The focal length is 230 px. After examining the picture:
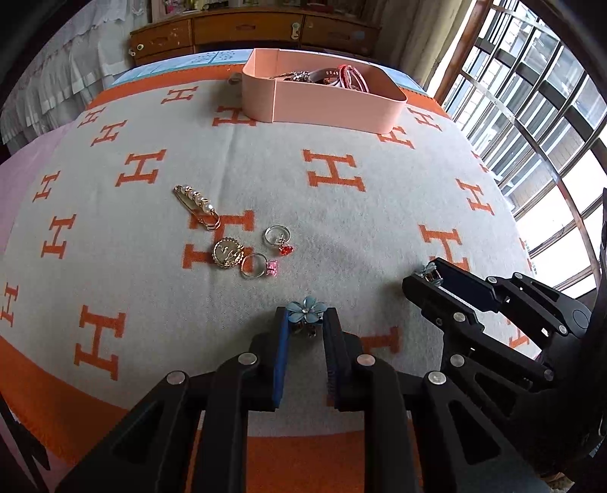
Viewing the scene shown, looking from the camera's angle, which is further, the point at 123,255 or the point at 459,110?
the point at 459,110

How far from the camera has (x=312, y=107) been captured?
18.9 cm

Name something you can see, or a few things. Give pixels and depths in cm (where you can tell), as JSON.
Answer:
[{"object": "blue flower earring", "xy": [305, 309], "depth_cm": 12.4}, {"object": "pink box", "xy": [323, 102], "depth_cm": 18.5}, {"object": "pearl pin", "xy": [197, 207], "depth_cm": 14.9}, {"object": "H-patterned blanket", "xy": [342, 228], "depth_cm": 15.8}, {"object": "gold medallion", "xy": [227, 253], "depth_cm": 13.6}, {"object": "red-stone ring", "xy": [279, 239]}]

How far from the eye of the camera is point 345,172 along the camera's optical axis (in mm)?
183

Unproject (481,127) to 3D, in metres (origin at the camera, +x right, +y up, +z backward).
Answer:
(0.624, 0.448, -0.533)

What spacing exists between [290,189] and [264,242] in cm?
4.8

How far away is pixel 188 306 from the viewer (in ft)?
0.40

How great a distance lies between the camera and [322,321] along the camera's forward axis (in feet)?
0.38

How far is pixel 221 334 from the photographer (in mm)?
119

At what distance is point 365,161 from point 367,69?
183mm

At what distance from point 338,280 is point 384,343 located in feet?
0.16

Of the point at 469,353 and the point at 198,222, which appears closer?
the point at 469,353

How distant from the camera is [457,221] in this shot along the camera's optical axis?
0.18 meters

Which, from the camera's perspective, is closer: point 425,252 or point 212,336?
point 212,336

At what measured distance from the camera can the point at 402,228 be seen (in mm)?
166

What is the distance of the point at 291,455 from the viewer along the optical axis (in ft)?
0.31

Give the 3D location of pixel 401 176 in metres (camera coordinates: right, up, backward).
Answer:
(0.093, 0.075, -0.194)

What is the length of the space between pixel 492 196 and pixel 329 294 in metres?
0.26
